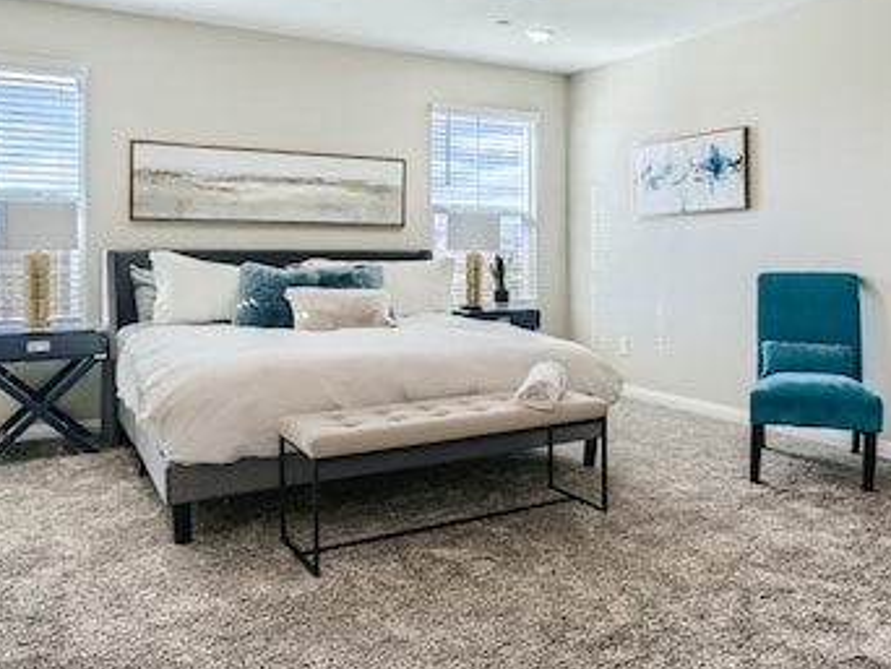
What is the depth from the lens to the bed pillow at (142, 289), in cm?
479.3
